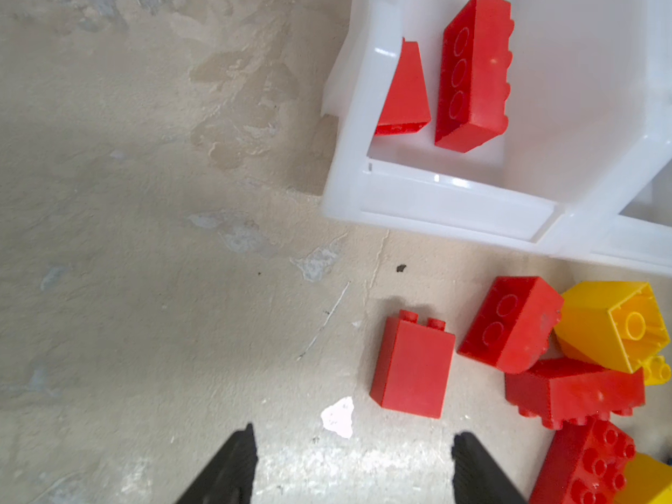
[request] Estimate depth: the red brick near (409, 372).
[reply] The depth is 16.8 cm.
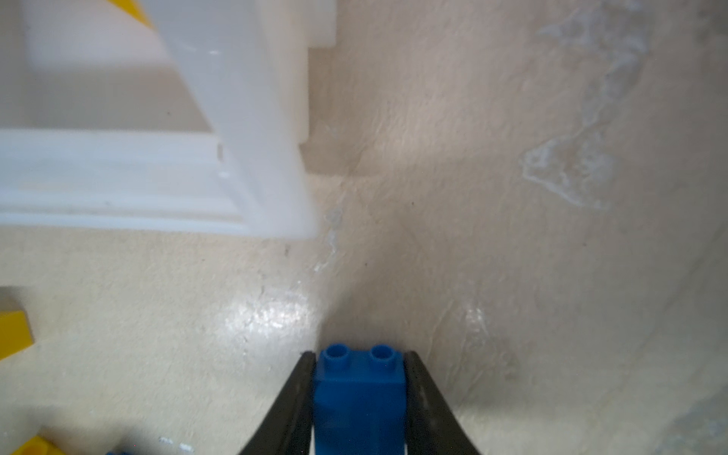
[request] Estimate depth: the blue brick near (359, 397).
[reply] The depth is 8.1 cm.
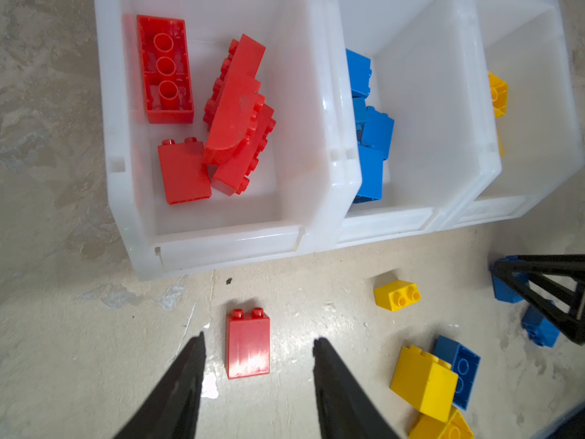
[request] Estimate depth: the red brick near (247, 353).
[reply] The depth is 17.9 cm.
